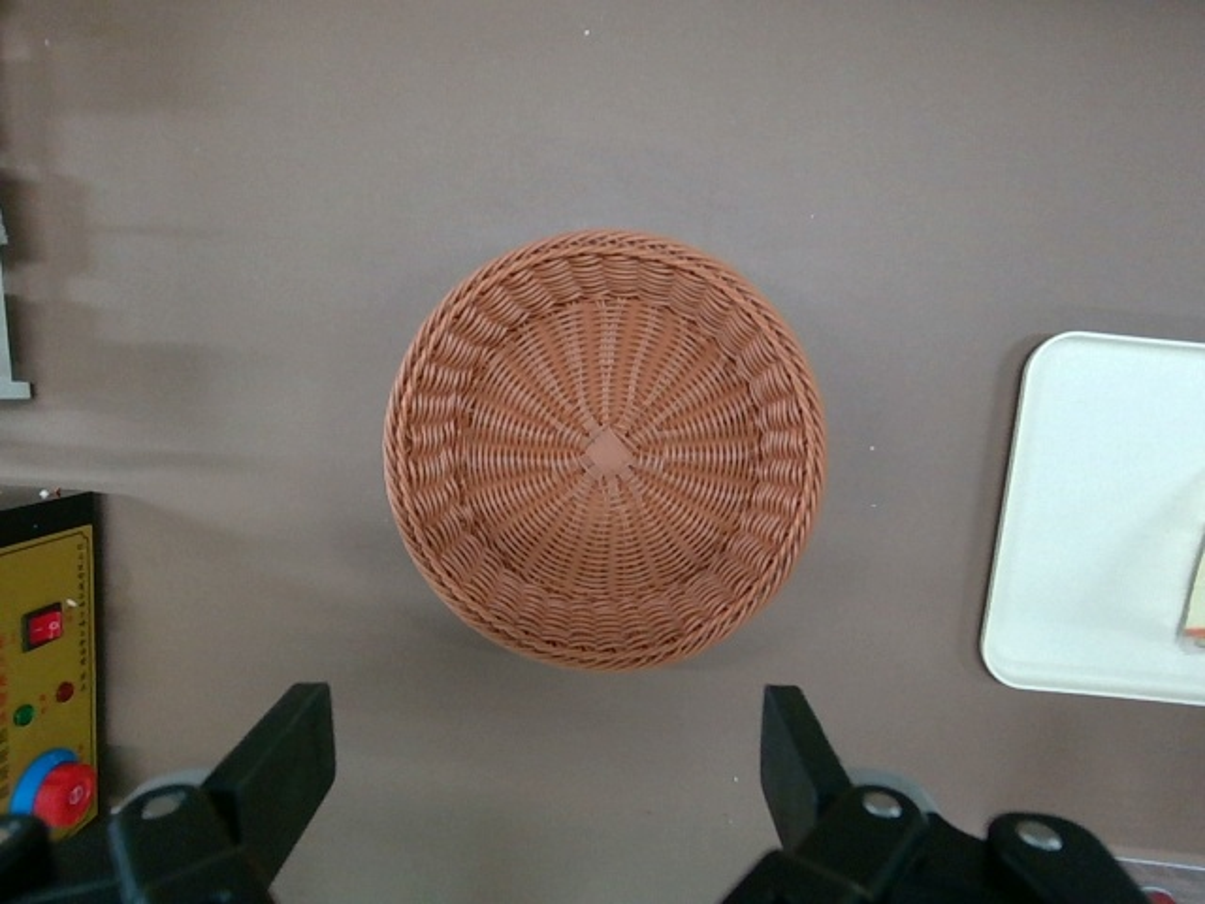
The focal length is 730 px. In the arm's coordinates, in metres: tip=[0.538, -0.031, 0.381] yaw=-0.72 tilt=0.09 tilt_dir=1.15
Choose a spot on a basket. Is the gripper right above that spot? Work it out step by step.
Basket: pixel (605, 419)
Spot straight below the gripper: (601, 493)
Offset right in the picture ≈ 0.003 m
Offset up in the picture ≈ 0.054 m
Picture right, in the arm's axes = (cos(yaw), sin(yaw)) = (cos(-0.72), sin(-0.72)) = (0.752, -0.659)
Picture up, in the arm's axes = (-sin(yaw), cos(yaw)) = (0.659, 0.752)
Move = offset right * picture right + offset up * picture up = 0.003 * (0.752, -0.659) + 0.054 * (0.659, 0.752) = (0.038, 0.039) m
Target = tip + move = (0.538, -0.031) + (0.038, 0.039) = (0.576, 0.008) m
Distance to move = sqrt(0.038^2 + 0.039^2) = 0.054 m
Lined up (within 0.02 m)? 0.054 >= 0.02, so no
